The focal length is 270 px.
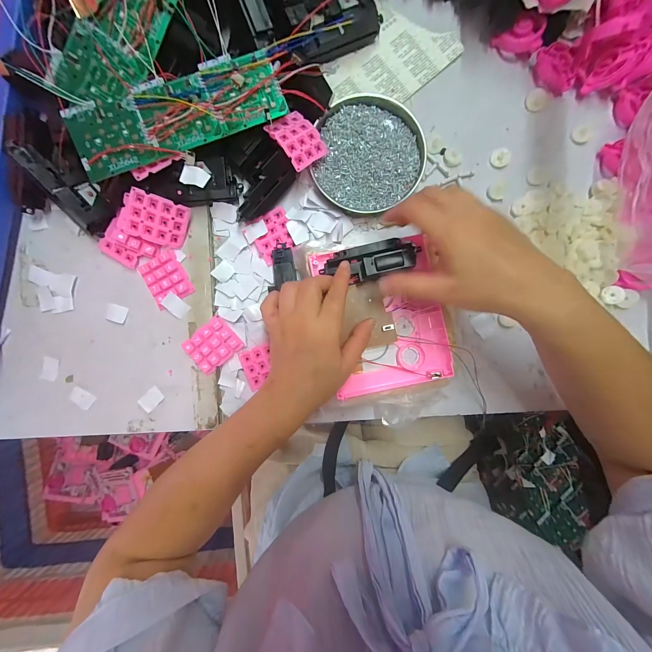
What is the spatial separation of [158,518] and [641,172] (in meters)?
0.60

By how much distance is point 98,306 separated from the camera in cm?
34.1

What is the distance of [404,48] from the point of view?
34.3 centimetres

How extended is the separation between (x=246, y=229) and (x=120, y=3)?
224 mm

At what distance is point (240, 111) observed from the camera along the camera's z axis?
11.39 inches

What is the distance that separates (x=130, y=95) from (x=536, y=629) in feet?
1.83

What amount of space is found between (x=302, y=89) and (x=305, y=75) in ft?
0.05

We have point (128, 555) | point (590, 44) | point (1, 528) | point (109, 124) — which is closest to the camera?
point (128, 555)

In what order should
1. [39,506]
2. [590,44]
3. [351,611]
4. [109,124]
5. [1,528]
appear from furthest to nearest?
[39,506] > [1,528] > [590,44] > [109,124] > [351,611]

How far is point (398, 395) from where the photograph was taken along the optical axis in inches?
12.22

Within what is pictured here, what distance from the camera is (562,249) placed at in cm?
33.5

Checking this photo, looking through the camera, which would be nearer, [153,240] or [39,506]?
[153,240]

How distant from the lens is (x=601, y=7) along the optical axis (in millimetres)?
308

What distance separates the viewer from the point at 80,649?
0.17 m

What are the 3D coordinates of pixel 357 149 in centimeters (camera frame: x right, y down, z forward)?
(3.7, -21.2, 32.9)

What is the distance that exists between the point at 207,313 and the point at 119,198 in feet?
0.51

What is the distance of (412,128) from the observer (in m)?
0.33

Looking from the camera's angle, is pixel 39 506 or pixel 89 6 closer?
pixel 89 6

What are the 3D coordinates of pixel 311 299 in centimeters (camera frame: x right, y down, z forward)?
(-1.4, -2.5, 26.1)

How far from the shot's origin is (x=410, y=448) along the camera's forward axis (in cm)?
39.6

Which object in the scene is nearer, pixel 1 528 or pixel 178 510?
pixel 178 510

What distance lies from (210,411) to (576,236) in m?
0.50

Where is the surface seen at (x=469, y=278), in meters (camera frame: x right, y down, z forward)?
(0.113, -0.037, 0.215)
